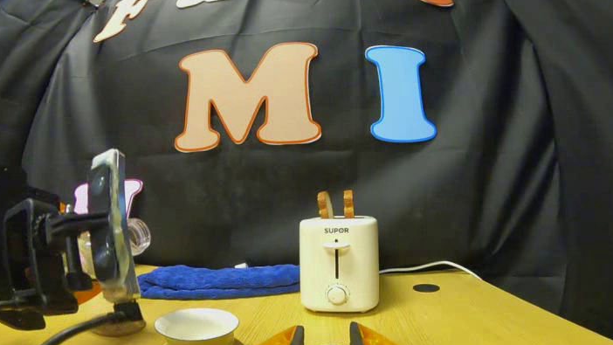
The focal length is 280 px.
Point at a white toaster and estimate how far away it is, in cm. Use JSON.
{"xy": [339, 241], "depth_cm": 41.9}
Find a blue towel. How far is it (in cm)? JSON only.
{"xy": [172, 282], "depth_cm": 47.2}
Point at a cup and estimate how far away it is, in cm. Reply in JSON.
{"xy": [195, 328], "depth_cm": 24.6}
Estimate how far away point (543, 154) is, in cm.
55.5
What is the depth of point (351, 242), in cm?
41.7
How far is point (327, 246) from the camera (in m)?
0.42
